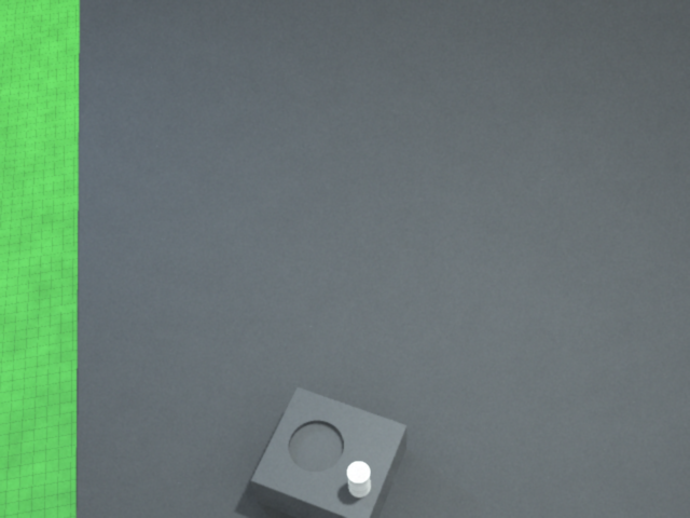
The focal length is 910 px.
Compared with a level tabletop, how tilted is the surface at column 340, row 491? 0°.
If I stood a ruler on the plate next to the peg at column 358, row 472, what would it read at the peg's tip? 0.033 m.
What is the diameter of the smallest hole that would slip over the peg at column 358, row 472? 0.019 m.
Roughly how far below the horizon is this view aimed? 53°.
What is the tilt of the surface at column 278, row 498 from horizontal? 90°.
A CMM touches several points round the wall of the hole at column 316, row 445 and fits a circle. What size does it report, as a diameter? 0.052 m.
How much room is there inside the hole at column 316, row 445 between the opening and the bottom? 0.007 m.
